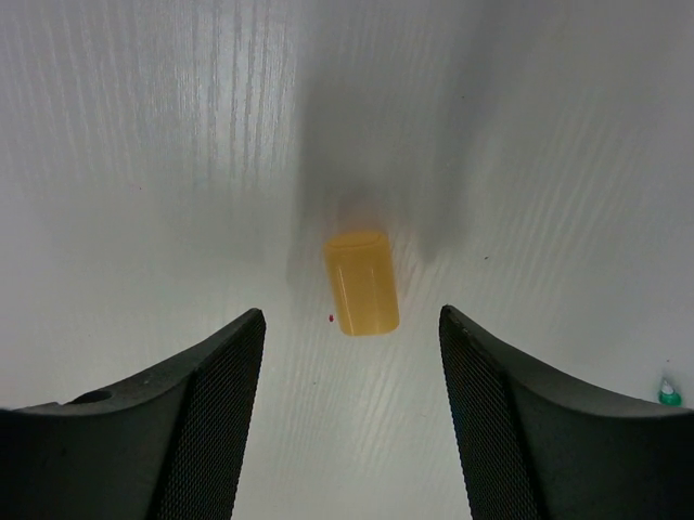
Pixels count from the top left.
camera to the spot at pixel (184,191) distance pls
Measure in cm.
Roughly 15.2 centimeters from the viewpoint.
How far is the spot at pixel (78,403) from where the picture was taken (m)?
I'd estimate 0.073 meters.
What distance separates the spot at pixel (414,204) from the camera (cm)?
Roughly 15.2 centimeters.
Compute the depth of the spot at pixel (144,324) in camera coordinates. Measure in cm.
Depth: 18.5 centimeters.
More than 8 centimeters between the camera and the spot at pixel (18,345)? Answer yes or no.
Yes.
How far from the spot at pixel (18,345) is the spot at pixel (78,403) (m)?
About 0.161 meters, straight-line.
